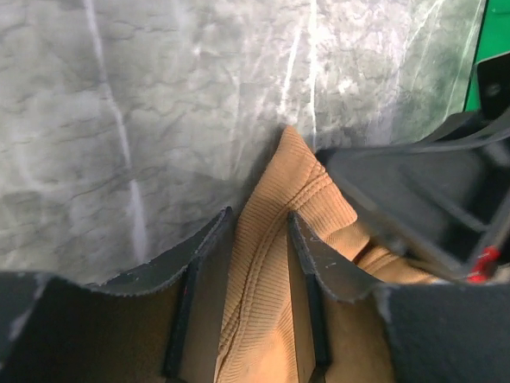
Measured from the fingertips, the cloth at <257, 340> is 2.2 in away.
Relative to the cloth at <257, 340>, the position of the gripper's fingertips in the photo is higher.
